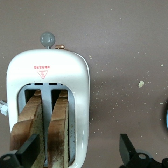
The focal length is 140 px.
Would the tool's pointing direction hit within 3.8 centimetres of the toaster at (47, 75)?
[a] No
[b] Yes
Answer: a
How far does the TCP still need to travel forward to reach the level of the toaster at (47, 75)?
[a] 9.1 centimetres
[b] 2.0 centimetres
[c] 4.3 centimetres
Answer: c
